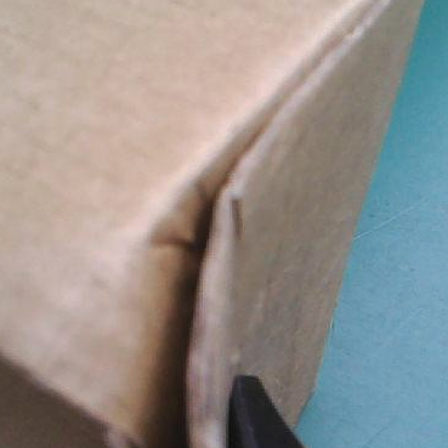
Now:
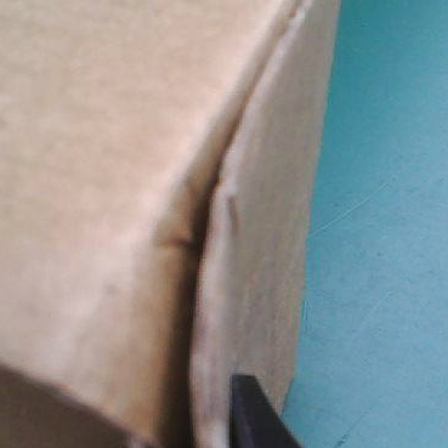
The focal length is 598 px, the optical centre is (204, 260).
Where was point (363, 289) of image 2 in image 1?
[393, 303]
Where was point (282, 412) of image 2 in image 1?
[298, 419]
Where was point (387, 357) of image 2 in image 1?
[412, 373]
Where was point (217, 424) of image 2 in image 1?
moved
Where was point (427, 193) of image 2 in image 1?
out of view
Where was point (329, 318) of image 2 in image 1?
[356, 329]
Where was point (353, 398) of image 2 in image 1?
[375, 411]
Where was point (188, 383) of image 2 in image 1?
moved
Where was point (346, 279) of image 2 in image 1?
[376, 291]
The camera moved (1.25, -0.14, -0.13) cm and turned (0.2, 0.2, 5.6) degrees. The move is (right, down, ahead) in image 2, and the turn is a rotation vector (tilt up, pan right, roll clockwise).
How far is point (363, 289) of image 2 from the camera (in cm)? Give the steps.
Match in image 1: (393, 303)
Lens distortion: small
Without the rotation = (393, 303) rotated by (-0.2, -0.2, -5.6) degrees = (394, 287)
Disparity in x = 394 − 363 = 31 px
Pixels from centre = 394 − 204 = 190 px
Depth = (focal length × move right − pixels from centre × move ahead) ÷ disparity = (598 × 1.25 − 190 × (-0.13)) ÷ 31 = (747.5 − (-24.7)) ÷ 31 = 772.2 ÷ 31 = 24.9 cm
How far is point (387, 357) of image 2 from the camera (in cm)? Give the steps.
Match in image 1: (412, 373)
Lens distortion: small
Without the rotation = (412, 373) rotated by (-0.2, -0.2, -5.6) degrees = (420, 354)
Disparity in x = 420 − 387 = 33 px
Pixels from centre = 420 − 204 = 216 px
Depth = (focal length × move right − pixels from centre × move ahead) ÷ disparity = (598 × 1.25 − 216 × (-0.13)) ÷ 33 = (747.5 − (-28.08)) ÷ 33 = 775.58 ÷ 33 = 23.5 cm
